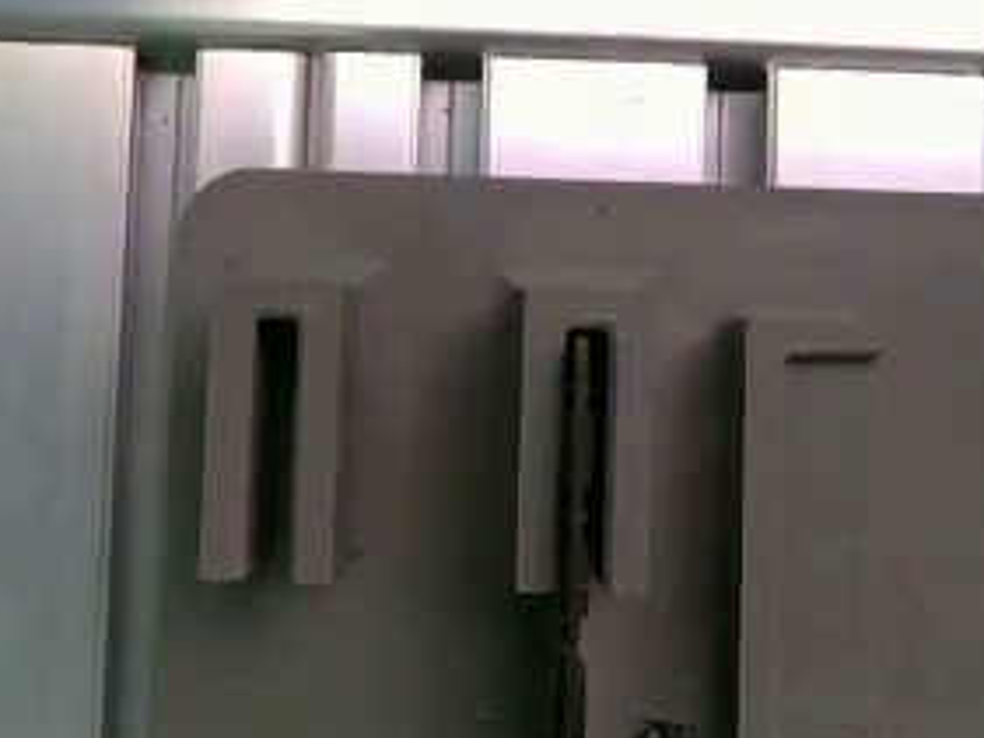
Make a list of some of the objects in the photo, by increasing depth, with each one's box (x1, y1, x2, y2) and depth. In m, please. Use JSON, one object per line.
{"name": "dark gray block", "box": [515, 269, 655, 595], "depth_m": 0.163}
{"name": "dark gray block", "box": [200, 280, 354, 588], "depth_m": 0.165}

